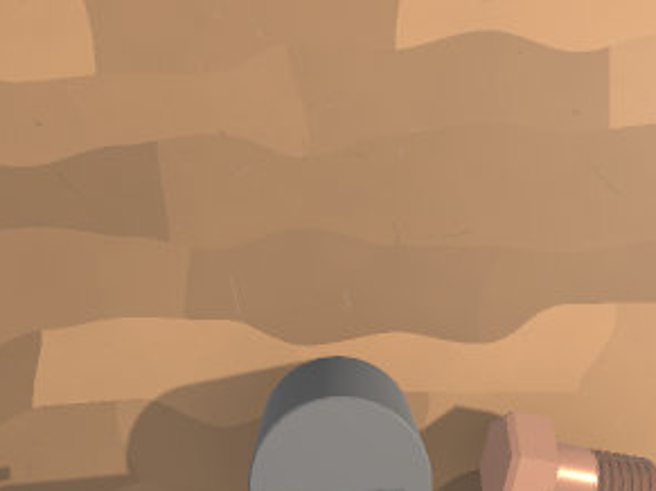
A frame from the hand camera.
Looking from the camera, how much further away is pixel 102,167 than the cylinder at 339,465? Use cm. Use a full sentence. The camera's distance to pixel 102,167 is greater than its distance to the cylinder at 339,465 by 3.5 cm.
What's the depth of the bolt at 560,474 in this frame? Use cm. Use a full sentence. The bolt at 560,474 has a depth from the camera of 20.5 cm.
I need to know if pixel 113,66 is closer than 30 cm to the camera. yes
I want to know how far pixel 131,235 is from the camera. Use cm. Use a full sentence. Along the camera's viewing axis, pixel 131,235 is 22.1 cm out.
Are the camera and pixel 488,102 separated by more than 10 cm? yes
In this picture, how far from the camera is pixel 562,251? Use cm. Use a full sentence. In this image, the depth of pixel 562,251 is roughly 22.3 cm.
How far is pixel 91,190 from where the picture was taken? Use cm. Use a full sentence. The distance from the camera to pixel 91,190 is 21.9 cm.
